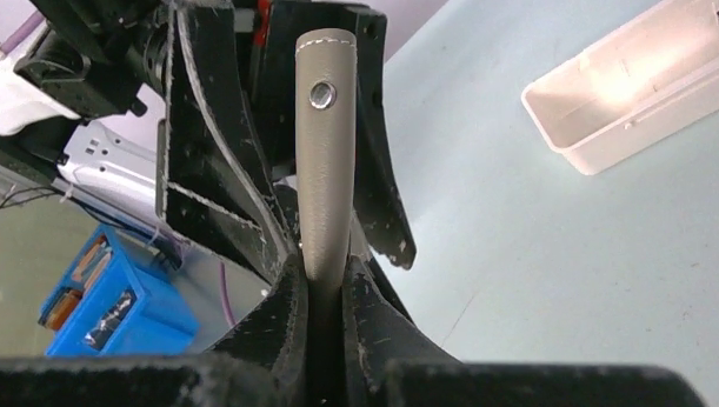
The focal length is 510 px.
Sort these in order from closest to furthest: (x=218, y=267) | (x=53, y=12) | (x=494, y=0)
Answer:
(x=53, y=12), (x=494, y=0), (x=218, y=267)

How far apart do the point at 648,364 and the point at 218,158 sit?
14.15 inches

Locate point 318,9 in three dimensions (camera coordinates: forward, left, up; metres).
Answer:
(0.228, 0.019, 0.087)

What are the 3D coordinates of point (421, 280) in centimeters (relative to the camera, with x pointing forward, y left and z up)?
(55.8, -6.7, -8.4)

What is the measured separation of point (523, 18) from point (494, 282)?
14.26 inches

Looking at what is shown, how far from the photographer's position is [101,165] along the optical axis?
1.659 feet

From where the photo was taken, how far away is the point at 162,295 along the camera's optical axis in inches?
29.59

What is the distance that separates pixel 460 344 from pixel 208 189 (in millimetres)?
352

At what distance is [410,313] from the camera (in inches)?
21.49

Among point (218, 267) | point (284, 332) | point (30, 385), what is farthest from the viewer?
point (218, 267)

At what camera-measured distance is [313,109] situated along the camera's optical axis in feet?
0.378

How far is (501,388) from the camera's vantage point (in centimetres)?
3.4

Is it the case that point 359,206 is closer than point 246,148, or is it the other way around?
point 246,148

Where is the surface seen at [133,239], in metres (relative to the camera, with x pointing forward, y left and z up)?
(0.890, 0.410, -0.065)

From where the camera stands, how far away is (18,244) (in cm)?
121.4

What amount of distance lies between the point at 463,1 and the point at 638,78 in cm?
33.0

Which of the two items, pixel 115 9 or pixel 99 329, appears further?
pixel 99 329

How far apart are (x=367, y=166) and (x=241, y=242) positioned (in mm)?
69

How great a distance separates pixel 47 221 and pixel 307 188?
1.373m

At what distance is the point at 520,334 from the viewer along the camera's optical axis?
46.2cm

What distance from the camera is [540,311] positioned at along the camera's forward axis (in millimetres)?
462

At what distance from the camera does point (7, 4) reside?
2.039ft
